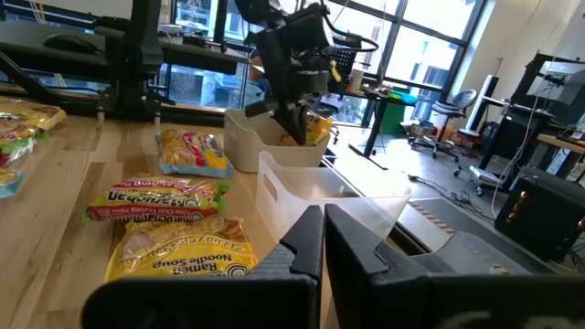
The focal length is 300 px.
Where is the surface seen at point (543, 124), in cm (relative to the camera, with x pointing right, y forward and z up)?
(236.1, 281.8, 39.8)

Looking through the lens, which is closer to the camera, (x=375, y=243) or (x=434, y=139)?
(x=375, y=243)

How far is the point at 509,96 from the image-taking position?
4198mm

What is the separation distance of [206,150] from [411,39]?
14.243 ft

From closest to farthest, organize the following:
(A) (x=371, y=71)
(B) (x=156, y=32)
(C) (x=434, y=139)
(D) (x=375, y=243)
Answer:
(D) (x=375, y=243) < (B) (x=156, y=32) < (A) (x=371, y=71) < (C) (x=434, y=139)

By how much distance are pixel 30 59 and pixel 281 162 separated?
32.96 inches

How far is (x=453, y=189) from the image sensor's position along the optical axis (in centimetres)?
326.0

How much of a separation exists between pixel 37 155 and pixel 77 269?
0.265 m

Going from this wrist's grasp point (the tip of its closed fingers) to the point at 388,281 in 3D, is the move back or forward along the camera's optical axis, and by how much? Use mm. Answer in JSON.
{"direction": "back", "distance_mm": 56}

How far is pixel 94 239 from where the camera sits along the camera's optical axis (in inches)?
12.27

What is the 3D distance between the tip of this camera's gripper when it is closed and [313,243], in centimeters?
3.6

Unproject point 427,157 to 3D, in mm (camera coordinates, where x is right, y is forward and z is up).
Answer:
(1868, 4255, 122)

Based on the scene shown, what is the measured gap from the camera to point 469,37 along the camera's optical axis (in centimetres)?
428.4

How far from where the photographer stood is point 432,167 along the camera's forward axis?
3.843 m

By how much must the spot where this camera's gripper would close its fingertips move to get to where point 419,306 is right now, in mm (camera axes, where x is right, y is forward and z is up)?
(6, -70, 0)

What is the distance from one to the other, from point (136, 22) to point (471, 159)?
4849 millimetres

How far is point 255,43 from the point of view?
0.514m

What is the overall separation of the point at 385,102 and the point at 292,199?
3.128 m

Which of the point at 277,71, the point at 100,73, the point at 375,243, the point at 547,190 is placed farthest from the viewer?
the point at 547,190

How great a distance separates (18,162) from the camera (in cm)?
40.9

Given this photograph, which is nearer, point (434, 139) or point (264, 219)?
point (264, 219)

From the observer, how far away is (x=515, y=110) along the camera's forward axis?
3.148 m

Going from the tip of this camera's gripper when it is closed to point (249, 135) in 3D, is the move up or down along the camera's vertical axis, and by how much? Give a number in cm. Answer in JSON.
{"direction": "up", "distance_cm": 6.8}

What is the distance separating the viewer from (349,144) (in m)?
3.730

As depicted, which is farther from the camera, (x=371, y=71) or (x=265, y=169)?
(x=371, y=71)

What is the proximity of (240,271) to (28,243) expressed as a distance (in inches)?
8.28

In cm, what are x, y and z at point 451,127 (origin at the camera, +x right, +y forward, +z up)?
(245.9, 472.4, 61.8)
